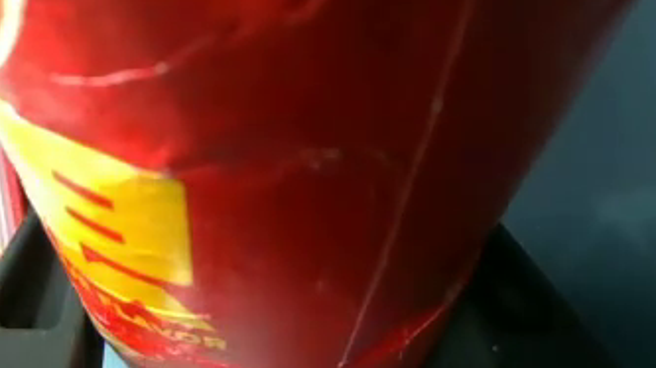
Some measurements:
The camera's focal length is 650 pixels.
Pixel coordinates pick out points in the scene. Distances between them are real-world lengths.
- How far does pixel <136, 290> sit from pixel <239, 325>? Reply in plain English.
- Measured point to point, pixel <239, 325> and pixel <136, 290> are 12 millimeters apart.
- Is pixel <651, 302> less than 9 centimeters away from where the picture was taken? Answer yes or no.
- no
